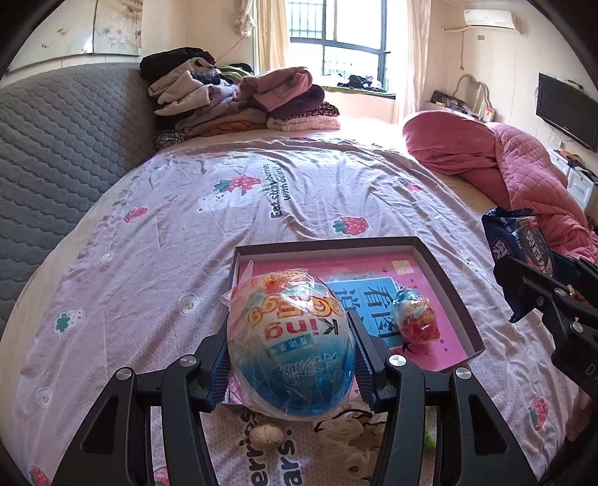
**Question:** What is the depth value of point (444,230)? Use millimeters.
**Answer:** 421mm.

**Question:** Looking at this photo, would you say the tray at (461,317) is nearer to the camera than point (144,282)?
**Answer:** Yes.

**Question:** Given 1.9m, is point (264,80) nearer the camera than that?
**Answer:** Yes.

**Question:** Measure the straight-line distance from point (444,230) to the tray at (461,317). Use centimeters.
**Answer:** 24.4cm.

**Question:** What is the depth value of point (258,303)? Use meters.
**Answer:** 0.084m.

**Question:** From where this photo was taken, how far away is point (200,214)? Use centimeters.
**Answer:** 44.3cm.

